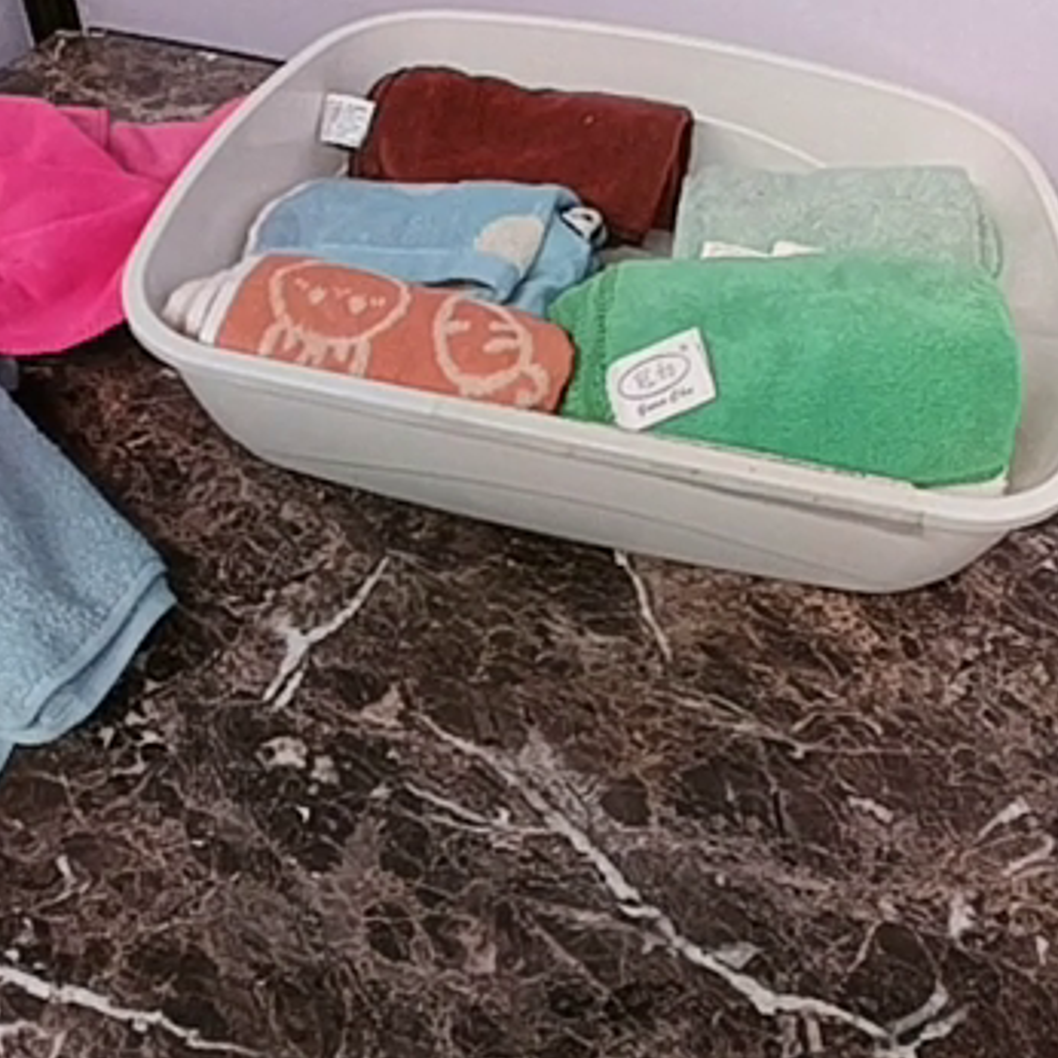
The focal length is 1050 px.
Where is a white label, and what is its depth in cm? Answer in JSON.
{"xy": [662, 383], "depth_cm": 33.9}
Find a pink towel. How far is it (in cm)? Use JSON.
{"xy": [29, 200], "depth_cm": 39.4}
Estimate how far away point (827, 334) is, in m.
0.328
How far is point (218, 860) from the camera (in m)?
0.308
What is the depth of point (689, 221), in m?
0.430
